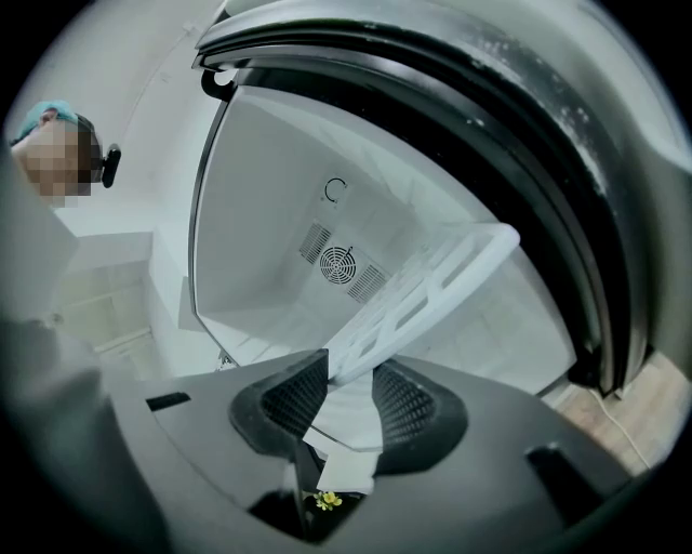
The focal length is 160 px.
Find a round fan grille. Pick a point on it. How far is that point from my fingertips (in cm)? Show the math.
Where the fingertips would meet: pixel (336, 352), depth ≈ 10.7 cm
Round fan grille: pixel (337, 264), depth ≈ 33.4 cm
Forward = object depth - fingertip depth = 33.4 - 10.7 = 22.7 cm
Right of the fingertips ≈ -1.1 cm
Down from the fingertips ≈ -7.6 cm
Straight-line distance = √(forward² + right² + down²) = √(22.7² + (-1.1)² + (-7.6)²) = 24.0 cm
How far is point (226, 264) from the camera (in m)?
0.239
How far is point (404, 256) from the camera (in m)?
0.287
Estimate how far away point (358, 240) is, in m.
0.305
